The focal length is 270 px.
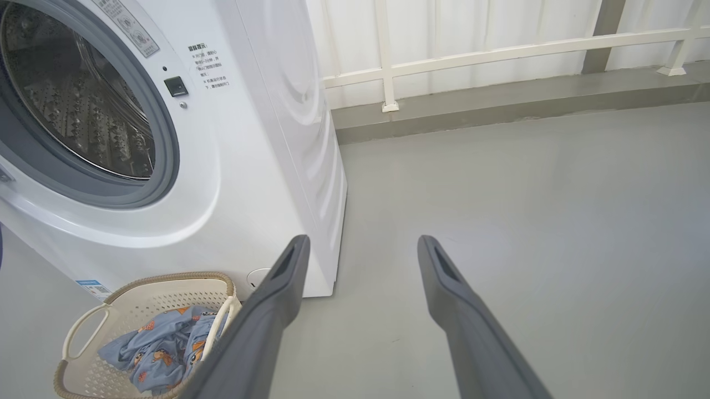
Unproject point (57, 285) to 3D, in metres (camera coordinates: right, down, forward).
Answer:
(-0.900, 0.264, 0.788)

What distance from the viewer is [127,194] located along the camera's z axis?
0.443 metres

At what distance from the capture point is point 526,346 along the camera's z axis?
1.434ft

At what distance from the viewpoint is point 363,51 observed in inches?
44.24

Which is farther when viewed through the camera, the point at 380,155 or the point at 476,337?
the point at 380,155

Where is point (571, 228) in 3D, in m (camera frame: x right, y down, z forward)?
(0.486, 0.067, 0.610)

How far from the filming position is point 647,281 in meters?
0.477

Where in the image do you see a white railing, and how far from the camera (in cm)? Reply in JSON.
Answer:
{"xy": [500, 52], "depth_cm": 104.9}

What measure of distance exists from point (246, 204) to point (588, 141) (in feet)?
3.437

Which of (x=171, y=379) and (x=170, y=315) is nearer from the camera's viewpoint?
(x=171, y=379)

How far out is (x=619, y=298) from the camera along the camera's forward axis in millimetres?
466

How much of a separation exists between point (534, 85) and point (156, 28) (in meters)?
1.336

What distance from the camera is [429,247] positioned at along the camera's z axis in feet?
0.310

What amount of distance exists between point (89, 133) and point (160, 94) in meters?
0.302

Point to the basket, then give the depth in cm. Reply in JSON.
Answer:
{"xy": [150, 287], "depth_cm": 54.4}

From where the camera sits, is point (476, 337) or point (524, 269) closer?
point (476, 337)

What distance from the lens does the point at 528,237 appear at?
614 millimetres

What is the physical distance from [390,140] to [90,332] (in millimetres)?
1047

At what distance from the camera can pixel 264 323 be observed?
66mm
